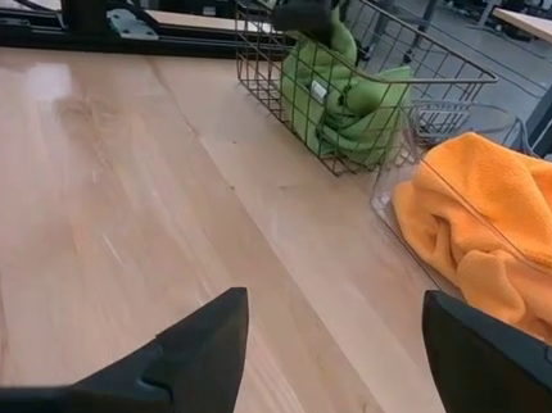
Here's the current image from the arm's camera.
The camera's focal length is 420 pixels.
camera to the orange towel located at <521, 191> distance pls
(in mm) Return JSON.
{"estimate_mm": 329}

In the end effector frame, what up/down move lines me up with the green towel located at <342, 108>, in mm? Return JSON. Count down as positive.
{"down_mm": -24}

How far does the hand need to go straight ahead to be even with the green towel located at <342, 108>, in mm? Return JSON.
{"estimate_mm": 376}

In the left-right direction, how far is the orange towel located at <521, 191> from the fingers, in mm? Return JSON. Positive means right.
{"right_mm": 165}

